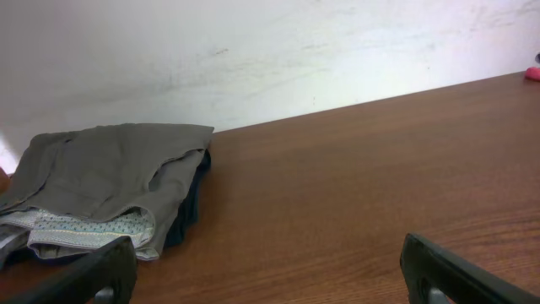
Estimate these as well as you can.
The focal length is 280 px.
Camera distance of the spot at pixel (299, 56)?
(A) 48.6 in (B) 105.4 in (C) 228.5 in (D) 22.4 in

D

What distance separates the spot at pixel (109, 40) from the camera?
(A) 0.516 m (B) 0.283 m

A

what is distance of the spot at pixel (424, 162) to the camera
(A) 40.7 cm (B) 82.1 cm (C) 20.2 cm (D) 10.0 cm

A

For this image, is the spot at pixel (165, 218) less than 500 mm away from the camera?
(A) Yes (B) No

A

